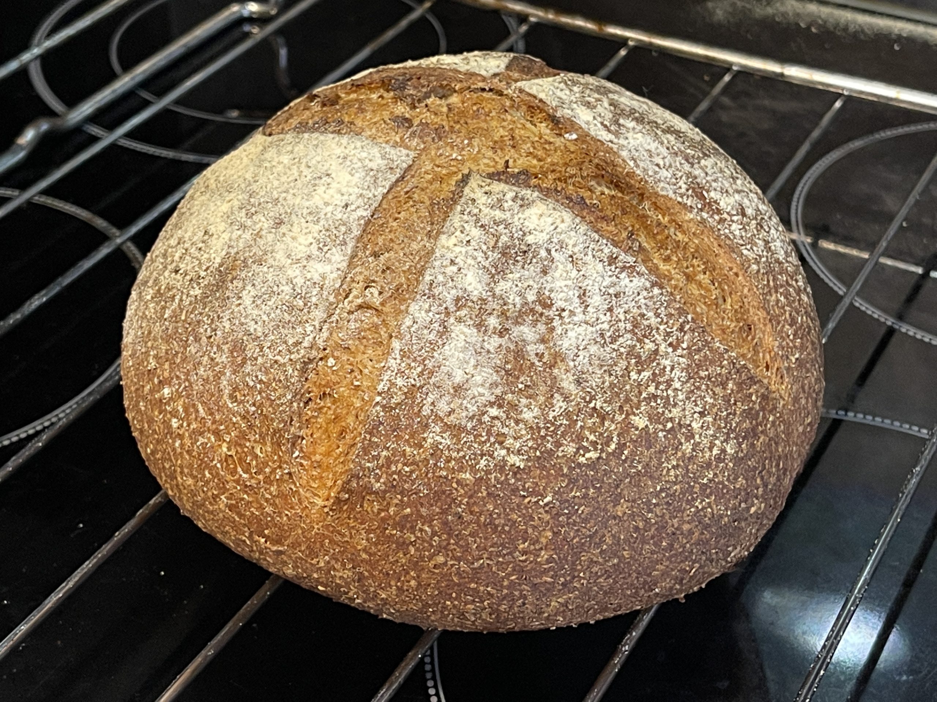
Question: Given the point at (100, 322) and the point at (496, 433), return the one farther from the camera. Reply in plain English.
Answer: I think the point at (100, 322).

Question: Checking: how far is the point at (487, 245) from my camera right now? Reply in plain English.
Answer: 49.6cm from the camera.

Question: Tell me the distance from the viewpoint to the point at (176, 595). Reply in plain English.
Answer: The point at (176, 595) sits about 55.1cm away.

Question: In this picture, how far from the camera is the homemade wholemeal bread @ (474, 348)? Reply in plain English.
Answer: Estimated at 48.3cm.

